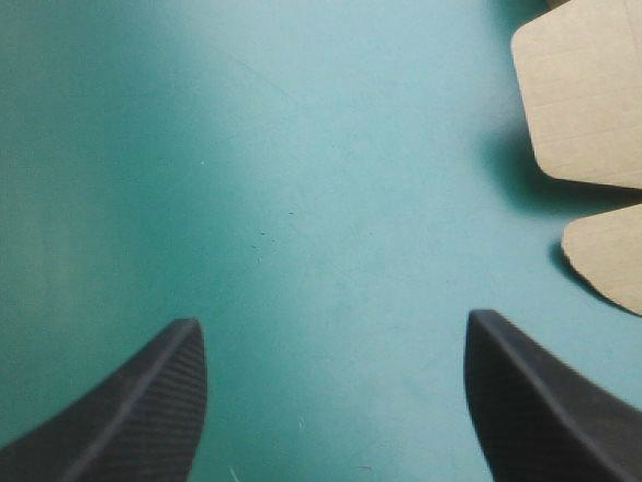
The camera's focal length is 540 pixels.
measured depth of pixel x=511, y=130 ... 18.5 in
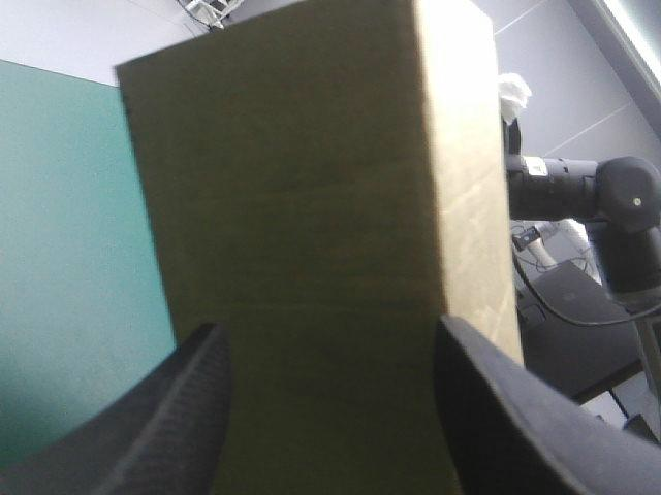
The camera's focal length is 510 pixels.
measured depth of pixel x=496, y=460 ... 3.3 in
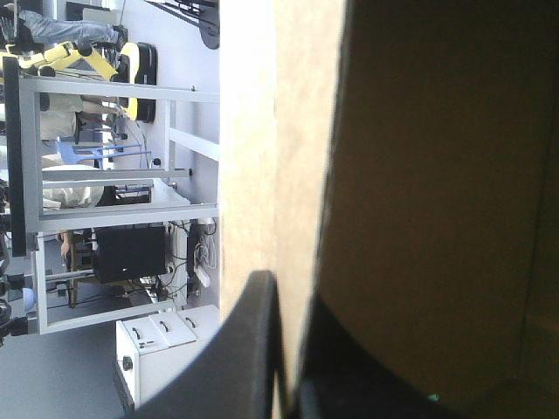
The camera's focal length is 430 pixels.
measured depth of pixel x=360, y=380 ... 2.7 in
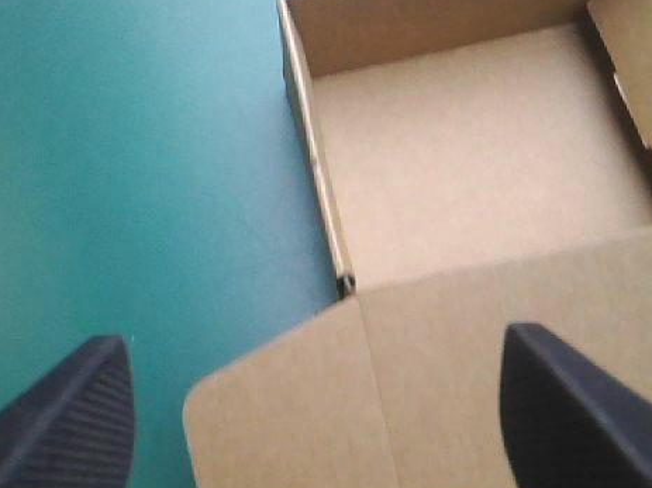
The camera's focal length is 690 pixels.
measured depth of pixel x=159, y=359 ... 17.3 in
